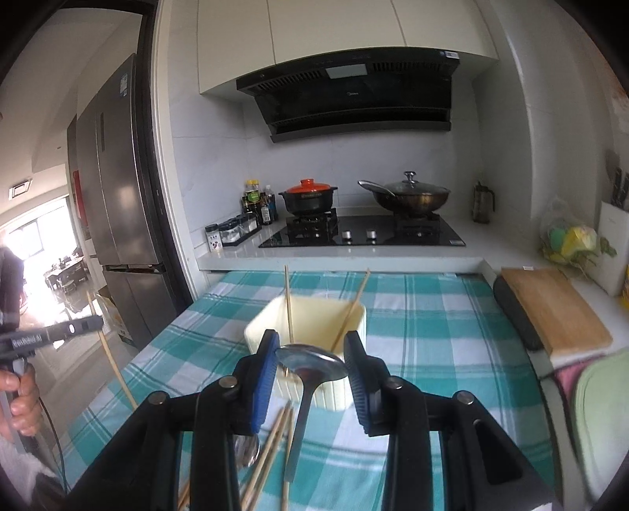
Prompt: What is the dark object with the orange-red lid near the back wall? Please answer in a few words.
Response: A cooking pot

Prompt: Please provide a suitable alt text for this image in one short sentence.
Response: A black gripper holds a metal ladle above a teal and white checked cloth in a kitchen.

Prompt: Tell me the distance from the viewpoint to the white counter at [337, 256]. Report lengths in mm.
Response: 755 mm.

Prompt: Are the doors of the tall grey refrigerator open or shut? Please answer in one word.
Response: Shut

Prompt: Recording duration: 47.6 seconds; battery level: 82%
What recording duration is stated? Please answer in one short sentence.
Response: The stated recording duration is 47.6 seconds.

